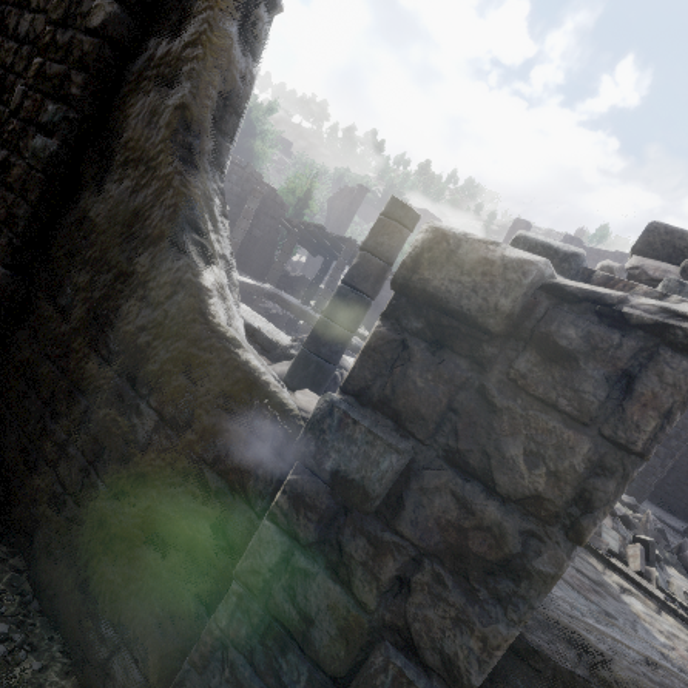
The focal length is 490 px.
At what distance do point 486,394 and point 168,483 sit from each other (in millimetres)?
2529

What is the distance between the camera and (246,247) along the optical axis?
26898 mm

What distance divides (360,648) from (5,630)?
3.29 m

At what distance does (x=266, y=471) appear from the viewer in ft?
10.7

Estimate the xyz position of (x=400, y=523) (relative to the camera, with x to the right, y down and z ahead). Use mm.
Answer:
(270, 889, 2401)

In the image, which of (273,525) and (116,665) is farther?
(116,665)

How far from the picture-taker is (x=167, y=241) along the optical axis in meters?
4.20

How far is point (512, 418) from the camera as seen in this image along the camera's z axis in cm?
223

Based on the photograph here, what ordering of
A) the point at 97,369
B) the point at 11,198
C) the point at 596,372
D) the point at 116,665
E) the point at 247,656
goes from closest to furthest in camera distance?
the point at 596,372
the point at 247,656
the point at 116,665
the point at 97,369
the point at 11,198

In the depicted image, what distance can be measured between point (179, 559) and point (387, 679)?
6.04 feet

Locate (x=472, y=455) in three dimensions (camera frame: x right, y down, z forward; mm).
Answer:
(584, 520, 2285)

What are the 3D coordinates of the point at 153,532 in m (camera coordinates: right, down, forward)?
(-1.47, 1.46, 3.61)

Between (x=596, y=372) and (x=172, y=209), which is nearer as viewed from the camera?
(x=596, y=372)

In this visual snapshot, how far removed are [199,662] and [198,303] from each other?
2532 mm

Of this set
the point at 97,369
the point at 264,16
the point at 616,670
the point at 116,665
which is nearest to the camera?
the point at 616,670

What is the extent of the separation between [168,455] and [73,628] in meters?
1.82

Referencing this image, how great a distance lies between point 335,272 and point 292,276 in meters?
7.81

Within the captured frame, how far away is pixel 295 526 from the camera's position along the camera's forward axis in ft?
8.80

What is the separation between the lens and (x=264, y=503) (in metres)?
3.22

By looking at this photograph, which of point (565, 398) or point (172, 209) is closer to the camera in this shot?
point (565, 398)

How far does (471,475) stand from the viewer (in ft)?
7.46

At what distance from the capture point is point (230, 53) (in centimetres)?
461

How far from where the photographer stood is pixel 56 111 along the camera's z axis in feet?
16.6
